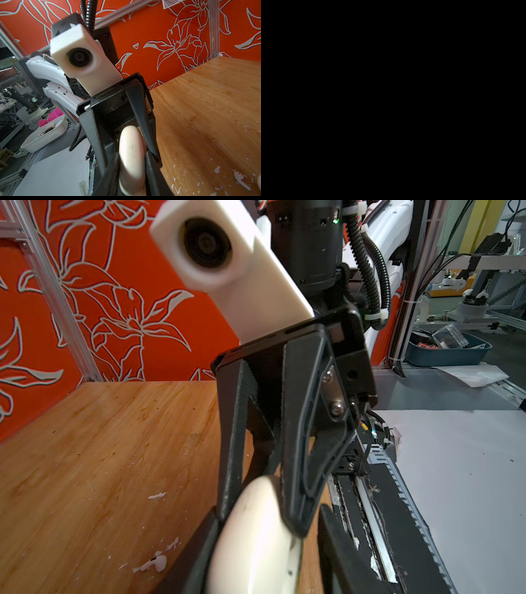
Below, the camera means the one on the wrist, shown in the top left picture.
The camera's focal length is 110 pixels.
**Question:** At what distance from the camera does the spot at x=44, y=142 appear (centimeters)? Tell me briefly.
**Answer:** The spot at x=44, y=142 has a depth from the camera of 66.2 cm.

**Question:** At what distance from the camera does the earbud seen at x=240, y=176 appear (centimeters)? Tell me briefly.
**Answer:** The earbud seen at x=240, y=176 has a depth from the camera of 24.1 cm.

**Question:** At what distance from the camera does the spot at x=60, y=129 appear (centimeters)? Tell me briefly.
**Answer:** The spot at x=60, y=129 has a depth from the camera of 68.2 cm.

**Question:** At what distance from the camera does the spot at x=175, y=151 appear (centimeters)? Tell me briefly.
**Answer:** The spot at x=175, y=151 has a depth from the camera of 34.3 cm.

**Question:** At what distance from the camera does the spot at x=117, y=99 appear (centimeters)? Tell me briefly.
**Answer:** The spot at x=117, y=99 has a depth from the camera of 13.9 cm.

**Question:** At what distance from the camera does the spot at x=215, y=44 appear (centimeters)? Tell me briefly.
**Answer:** The spot at x=215, y=44 has a depth from the camera of 68.9 cm.

